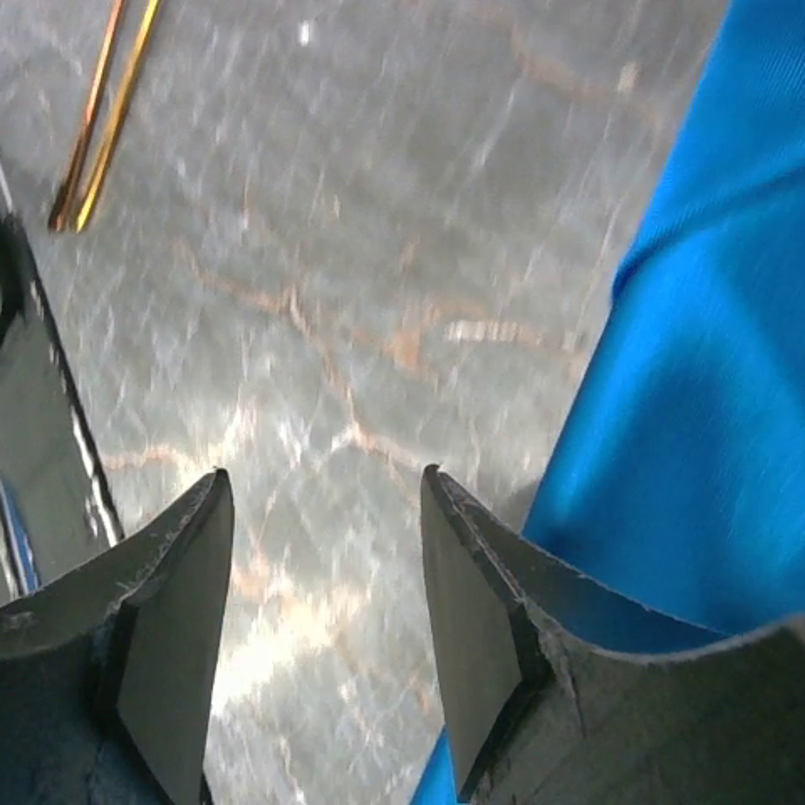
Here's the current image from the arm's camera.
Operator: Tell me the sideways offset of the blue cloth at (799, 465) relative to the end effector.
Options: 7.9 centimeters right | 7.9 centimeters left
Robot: 7.9 centimeters right
